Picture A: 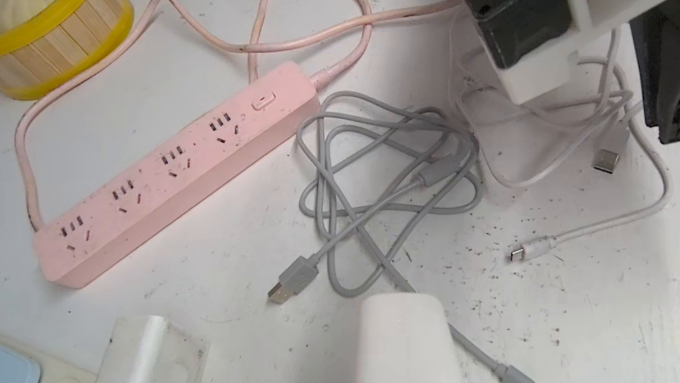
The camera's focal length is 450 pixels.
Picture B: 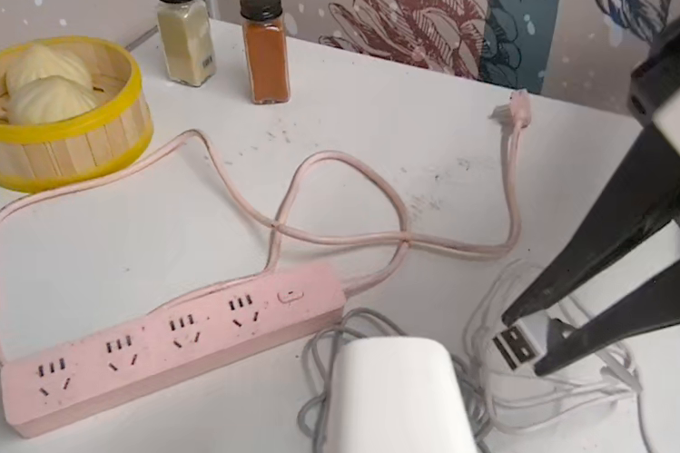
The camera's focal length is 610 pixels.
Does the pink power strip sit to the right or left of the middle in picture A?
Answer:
left
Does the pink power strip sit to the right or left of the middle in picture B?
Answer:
left
